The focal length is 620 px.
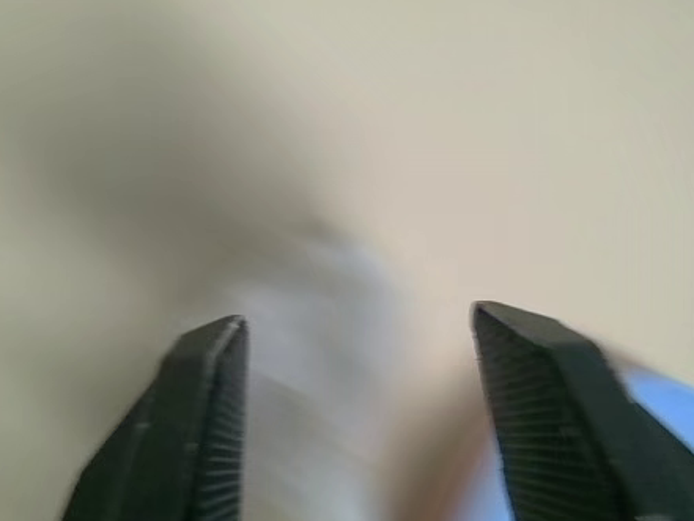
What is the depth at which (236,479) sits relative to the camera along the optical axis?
0.269ft

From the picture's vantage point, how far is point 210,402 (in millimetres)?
71

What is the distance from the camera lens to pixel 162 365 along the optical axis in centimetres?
7.6

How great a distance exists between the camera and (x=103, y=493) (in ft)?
0.202

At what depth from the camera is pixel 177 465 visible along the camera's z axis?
6.3 centimetres

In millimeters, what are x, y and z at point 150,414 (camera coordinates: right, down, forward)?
(-22, 18, 69)

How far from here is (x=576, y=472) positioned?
0.224 ft

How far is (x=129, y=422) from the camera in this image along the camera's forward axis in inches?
2.69

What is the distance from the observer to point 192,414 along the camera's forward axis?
0.223 ft

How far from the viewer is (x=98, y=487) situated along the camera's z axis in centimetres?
6.2
